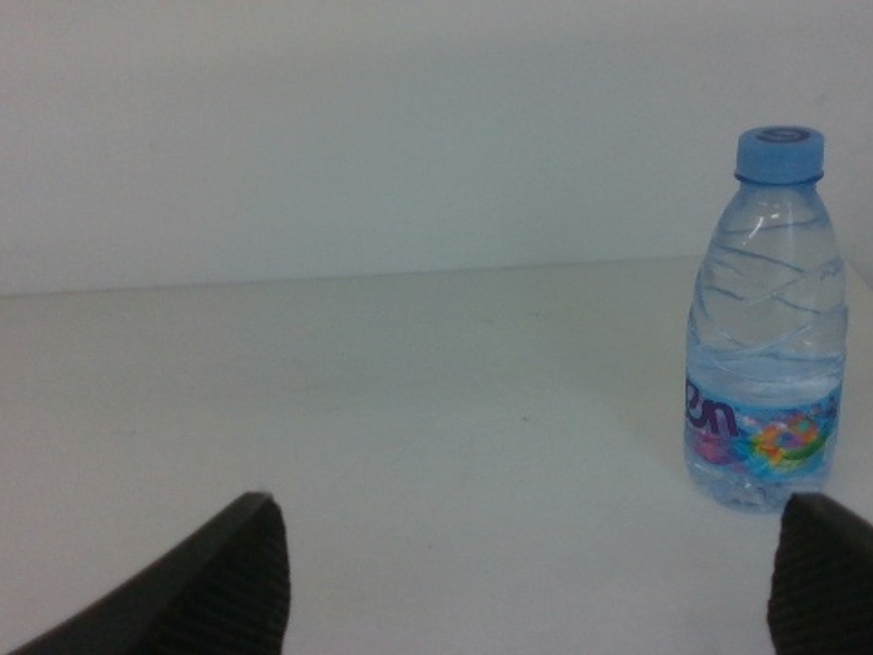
Query: distance from camera to the blue cap?
Result: approx. 31.1 cm
Query: Looking at the blue cap, how wide is it?
Result: approx. 3.2 cm
Query: In the real world, how wide is the bottle?
Result: approx. 6.3 cm
